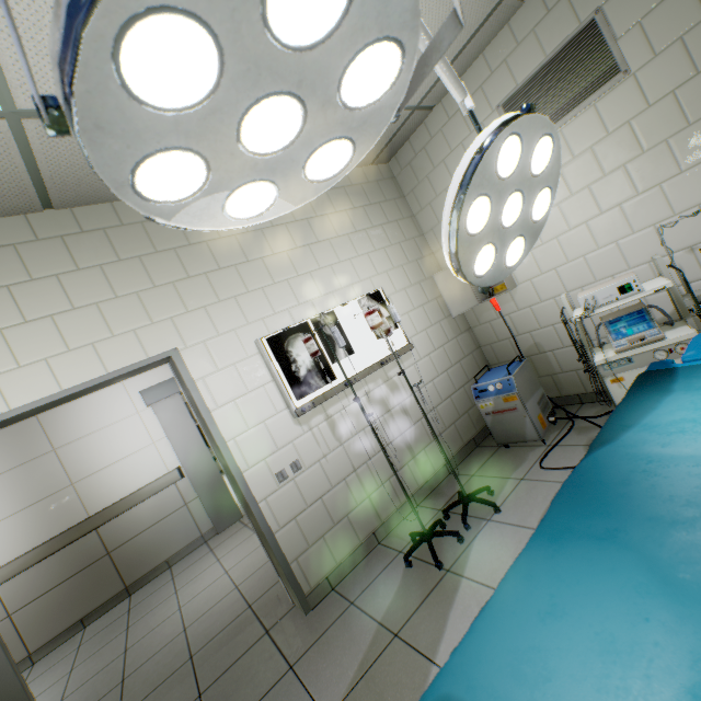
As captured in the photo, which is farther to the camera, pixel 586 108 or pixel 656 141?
pixel 586 108

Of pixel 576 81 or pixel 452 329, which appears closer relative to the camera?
pixel 576 81

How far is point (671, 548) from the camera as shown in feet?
2.45

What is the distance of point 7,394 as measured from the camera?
79.5 inches

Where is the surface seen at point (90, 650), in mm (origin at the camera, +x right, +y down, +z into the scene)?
(-2685, 3092, 3617)

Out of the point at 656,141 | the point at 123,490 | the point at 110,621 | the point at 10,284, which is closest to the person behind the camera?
the point at 10,284

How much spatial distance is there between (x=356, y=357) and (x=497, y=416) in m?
1.41

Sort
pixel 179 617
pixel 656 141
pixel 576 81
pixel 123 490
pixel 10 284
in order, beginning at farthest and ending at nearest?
pixel 123 490 > pixel 179 617 > pixel 576 81 > pixel 656 141 > pixel 10 284

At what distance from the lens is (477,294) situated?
3.76m

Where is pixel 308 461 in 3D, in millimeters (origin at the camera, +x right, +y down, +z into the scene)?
(-337, 890, 2805)

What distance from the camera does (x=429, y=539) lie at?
2.45 meters

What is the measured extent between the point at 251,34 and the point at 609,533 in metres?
1.22

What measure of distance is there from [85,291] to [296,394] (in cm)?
159

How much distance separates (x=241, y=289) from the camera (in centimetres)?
287

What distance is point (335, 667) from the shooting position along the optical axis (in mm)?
1977

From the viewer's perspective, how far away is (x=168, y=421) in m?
5.12

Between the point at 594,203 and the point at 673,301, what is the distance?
0.97m

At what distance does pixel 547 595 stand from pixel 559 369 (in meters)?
3.29

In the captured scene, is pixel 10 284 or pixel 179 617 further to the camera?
pixel 179 617

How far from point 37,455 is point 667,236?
6858 mm

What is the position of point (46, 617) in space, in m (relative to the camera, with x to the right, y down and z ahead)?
(-3.56, 3.12, 4.10)

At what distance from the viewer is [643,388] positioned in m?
1.41

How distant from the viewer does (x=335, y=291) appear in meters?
3.33
